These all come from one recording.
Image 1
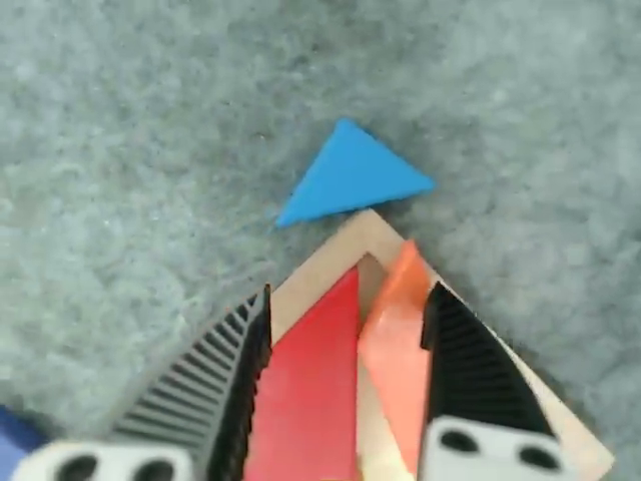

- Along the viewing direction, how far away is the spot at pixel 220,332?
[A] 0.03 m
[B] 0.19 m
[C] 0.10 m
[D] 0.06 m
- [C] 0.10 m
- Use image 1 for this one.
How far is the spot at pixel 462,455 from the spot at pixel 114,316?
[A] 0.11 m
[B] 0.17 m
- [A] 0.11 m
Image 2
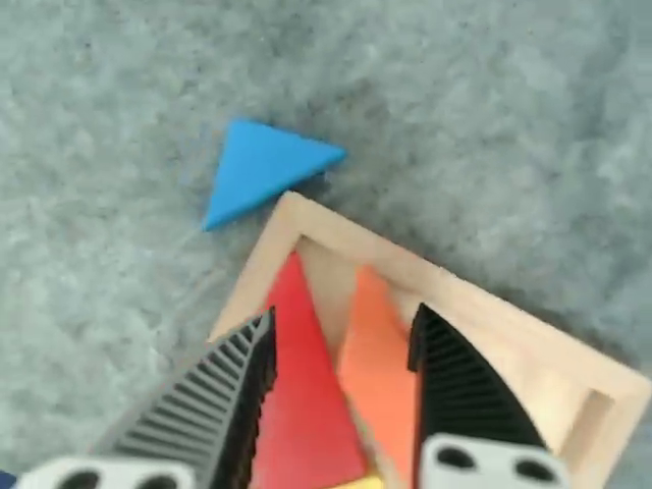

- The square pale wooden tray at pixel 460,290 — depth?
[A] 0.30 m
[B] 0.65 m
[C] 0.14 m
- [C] 0.14 m
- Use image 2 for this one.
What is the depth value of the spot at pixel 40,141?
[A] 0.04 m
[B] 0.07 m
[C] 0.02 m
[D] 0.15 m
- [D] 0.15 m
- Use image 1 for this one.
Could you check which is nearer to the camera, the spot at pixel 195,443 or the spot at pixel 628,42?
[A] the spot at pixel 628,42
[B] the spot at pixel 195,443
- [B] the spot at pixel 195,443
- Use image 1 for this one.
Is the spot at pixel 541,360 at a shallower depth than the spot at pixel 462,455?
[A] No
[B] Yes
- [A] No
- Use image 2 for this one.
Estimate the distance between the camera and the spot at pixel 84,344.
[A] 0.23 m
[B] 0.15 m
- [B] 0.15 m
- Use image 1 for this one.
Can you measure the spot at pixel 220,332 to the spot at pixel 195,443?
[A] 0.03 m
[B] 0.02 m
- [A] 0.03 m
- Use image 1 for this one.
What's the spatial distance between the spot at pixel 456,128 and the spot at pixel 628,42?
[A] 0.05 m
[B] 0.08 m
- [A] 0.05 m
